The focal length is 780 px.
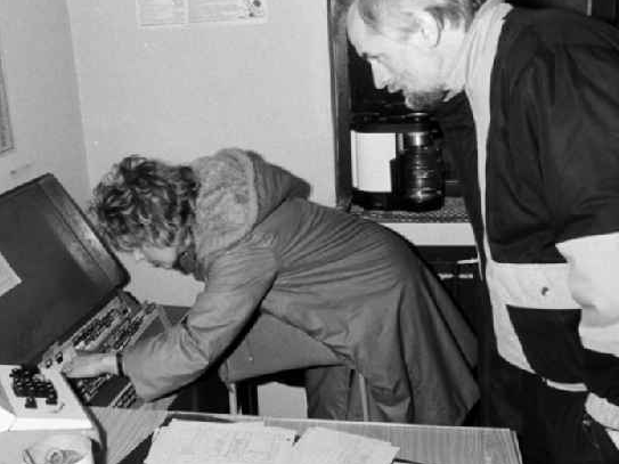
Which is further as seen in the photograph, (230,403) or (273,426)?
(230,403)

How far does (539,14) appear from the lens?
118 centimetres

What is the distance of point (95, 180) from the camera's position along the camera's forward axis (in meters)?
2.62

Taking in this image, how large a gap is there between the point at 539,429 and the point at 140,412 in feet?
2.48

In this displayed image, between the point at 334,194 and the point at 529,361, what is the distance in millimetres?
1298

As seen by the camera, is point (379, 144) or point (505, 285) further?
point (379, 144)

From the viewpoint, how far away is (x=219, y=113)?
2521 mm

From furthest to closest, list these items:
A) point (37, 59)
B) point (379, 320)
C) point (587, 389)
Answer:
1. point (37, 59)
2. point (379, 320)
3. point (587, 389)

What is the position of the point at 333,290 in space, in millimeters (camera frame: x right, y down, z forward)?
(54, 133, 1779)

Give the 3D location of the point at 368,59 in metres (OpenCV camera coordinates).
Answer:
(0.10, -0.30, 1.33)

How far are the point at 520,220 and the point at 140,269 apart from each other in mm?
1805

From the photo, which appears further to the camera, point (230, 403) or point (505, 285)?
point (230, 403)

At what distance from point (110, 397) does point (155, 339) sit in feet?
0.63

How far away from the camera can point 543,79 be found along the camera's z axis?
1.09 metres

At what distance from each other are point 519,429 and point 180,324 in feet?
2.34

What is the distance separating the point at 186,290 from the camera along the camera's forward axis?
8.98ft

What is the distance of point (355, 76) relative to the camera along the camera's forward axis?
102 inches

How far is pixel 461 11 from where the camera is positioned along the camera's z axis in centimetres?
123

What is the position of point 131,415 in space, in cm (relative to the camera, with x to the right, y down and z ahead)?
(-35, 36, 152)

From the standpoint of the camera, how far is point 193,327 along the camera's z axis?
1.62 metres

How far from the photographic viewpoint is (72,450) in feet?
3.86

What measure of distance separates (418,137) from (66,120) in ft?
3.66

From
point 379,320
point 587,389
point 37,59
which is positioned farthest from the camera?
point 37,59
